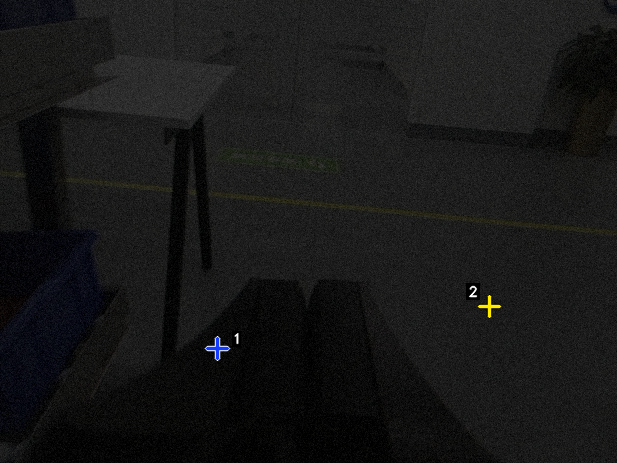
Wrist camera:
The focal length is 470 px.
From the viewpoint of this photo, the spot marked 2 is 170 centimeters away.
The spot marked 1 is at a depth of 8 centimeters.
